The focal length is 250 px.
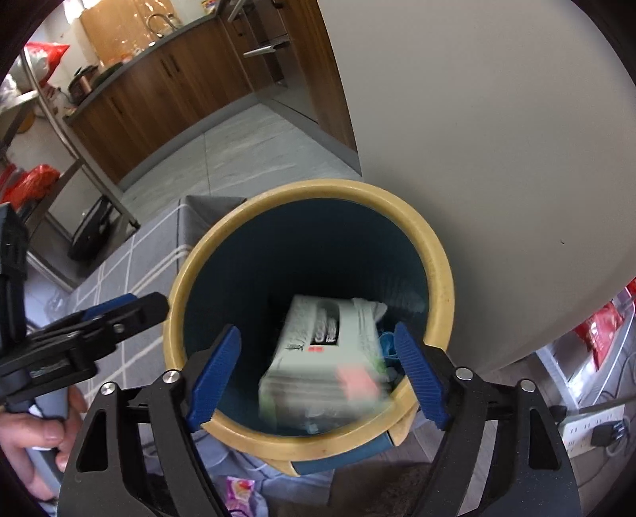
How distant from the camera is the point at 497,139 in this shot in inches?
3.92

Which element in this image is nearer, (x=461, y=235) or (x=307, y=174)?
(x=461, y=235)

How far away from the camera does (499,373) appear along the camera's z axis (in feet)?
0.948

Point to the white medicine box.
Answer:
(326, 358)

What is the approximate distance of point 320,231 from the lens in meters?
0.285

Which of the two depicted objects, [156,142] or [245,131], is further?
[156,142]

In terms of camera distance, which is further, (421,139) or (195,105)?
(195,105)

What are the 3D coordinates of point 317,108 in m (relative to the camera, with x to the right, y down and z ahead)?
(-0.005, -0.442, 0.603)

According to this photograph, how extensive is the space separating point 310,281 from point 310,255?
5.2cm

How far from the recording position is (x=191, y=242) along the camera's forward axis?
0.329m

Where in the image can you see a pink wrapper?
(239, 490)

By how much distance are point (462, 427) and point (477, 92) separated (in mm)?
157

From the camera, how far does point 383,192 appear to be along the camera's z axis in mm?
213

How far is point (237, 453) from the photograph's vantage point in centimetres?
19.1

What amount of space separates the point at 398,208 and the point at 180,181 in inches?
45.79

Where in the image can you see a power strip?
[578,439]

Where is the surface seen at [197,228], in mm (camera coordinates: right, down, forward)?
(-203, -58, 370)

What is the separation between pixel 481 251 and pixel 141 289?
425 millimetres

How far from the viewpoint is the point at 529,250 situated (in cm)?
11.5

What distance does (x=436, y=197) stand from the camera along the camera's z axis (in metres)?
0.193
